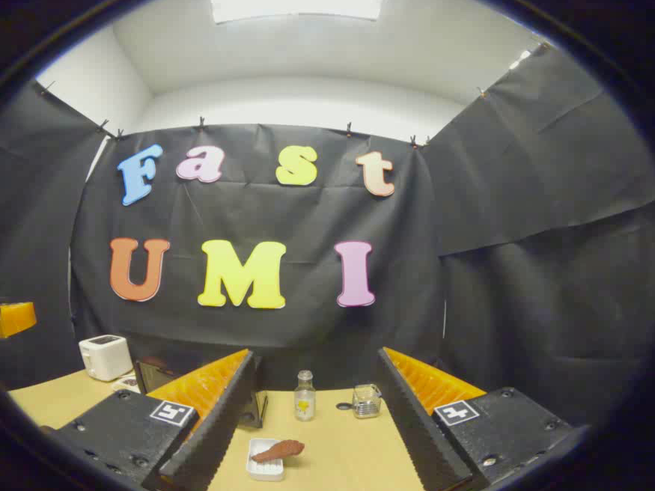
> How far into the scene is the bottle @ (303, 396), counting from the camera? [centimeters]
Its depth is about 53.1 cm.
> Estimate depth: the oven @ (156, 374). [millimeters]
Around 427 mm.
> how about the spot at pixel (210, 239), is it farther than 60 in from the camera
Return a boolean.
False
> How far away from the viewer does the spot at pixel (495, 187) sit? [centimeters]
Depth: 74.5 cm.
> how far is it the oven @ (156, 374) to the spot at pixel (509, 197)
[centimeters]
Just about 128.6 cm.
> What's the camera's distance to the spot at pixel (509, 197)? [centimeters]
Roughly 67.5 cm from the viewpoint.
